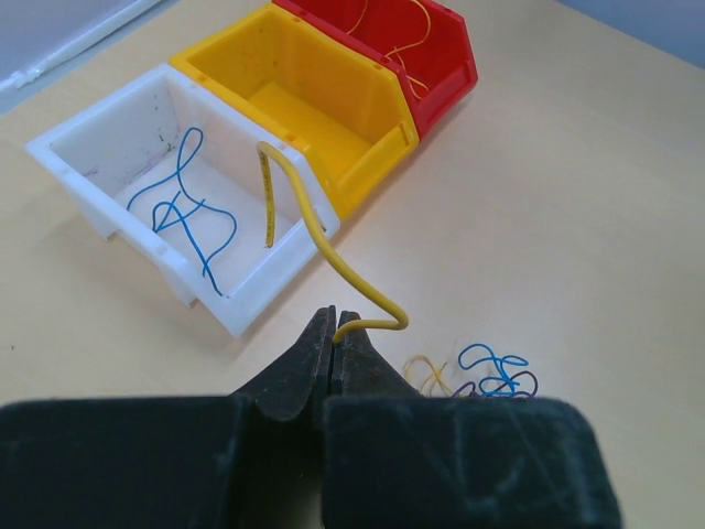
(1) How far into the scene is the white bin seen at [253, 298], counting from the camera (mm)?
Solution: about 285 mm
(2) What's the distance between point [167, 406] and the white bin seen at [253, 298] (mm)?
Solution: about 256 mm
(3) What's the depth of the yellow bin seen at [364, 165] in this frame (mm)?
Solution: about 345 mm
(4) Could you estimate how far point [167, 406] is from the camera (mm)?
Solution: about 34 mm
